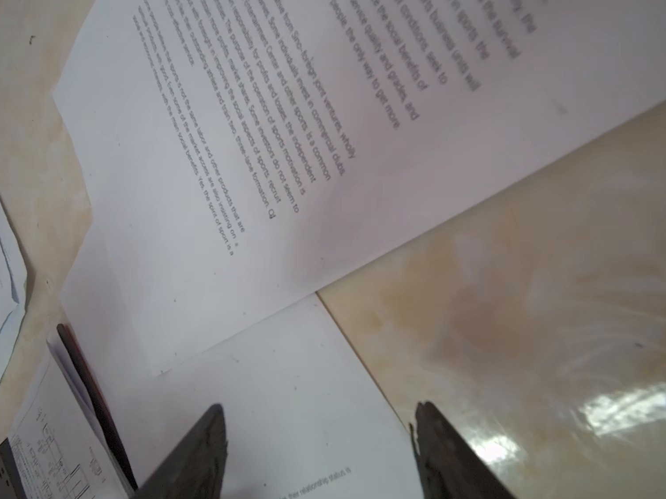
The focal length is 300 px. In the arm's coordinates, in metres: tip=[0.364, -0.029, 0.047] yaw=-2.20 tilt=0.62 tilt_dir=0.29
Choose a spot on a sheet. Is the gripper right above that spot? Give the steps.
Sheet: pixel (287, 126)
Spot straight below the gripper: (357, 369)
Error right in the image ≈ -0.033 m
Error up in the image ≈ 0.097 m
Image right, in the arm's axes = (cos(yaw), sin(yaw)) = (cos(-2.20), sin(-2.20)) = (-0.589, -0.808)
Image up, in the arm's axes = (-sin(yaw), cos(yaw)) = (0.808, -0.589)
Move = error right × image right + error up × image up = -0.033 × (-0.589, -0.808) + 0.097 × (0.808, -0.589) = (0.098, -0.030) m
Target = tip + move = (0.364, -0.029) + (0.098, -0.030) = (0.462, -0.059) m
Distance to move = √(0.098² + (-0.030)²) = 0.102 m
Lined up (within 0.02 m)? 0.102 ≥ 0.02, so no
